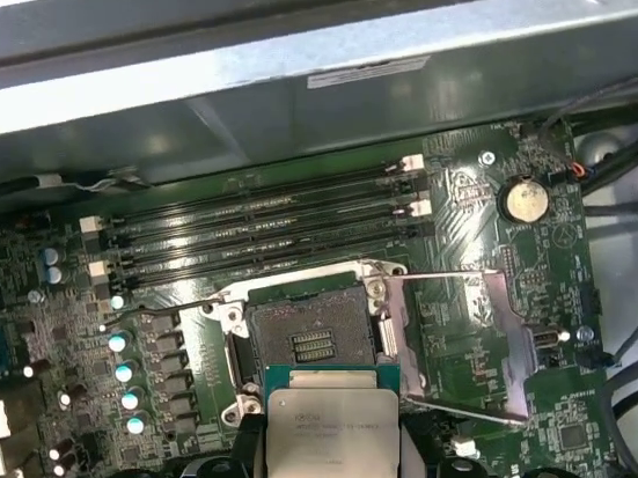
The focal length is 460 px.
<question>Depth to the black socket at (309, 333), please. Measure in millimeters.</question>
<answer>224 mm</answer>
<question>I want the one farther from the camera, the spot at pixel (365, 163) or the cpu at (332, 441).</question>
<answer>The spot at pixel (365, 163)</answer>
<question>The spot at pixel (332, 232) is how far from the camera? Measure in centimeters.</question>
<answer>22.3 cm</answer>
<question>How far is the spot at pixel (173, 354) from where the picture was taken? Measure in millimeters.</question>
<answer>220 mm</answer>
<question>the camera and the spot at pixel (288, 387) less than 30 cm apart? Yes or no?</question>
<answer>Yes</answer>
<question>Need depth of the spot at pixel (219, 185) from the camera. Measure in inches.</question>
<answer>8.7 in</answer>
